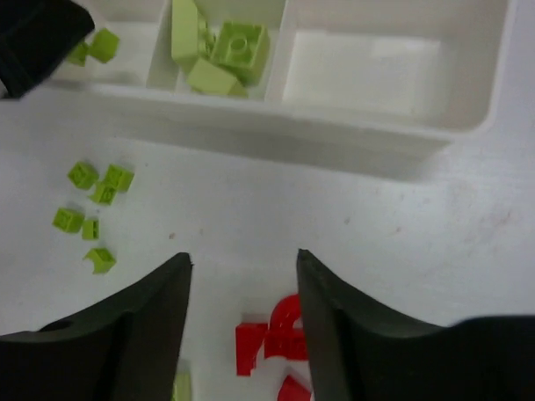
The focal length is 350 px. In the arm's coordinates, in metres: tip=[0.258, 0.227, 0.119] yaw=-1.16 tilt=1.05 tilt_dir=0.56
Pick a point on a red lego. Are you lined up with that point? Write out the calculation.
Red lego: at (249, 336)
Going straight down, the gripper lands at: (284, 262)
Gap right in the picture: about -0.023 m
Gap up in the picture: about -0.047 m
Picture right, in the arm's axes = (cos(yaw), sin(yaw)) = (cos(-1.16), sin(-1.16)) = (0.399, -0.917)
Picture up, in the arm's axes = (-sin(yaw), cos(yaw)) = (0.917, 0.399)
Move = gap right * picture right + gap up * picture up = -0.023 * (0.399, -0.917) + (-0.047) * (0.917, 0.399) = (-0.052, 0.002) m
New position = tip + move = (0.258, 0.227) + (-0.052, 0.002) = (0.206, 0.229) m
Length of the move = sqrt((-0.052)^2 + 0.002^2) = 0.052 m
Lined up (within 0.02 m)? 0.052 >= 0.02, so no
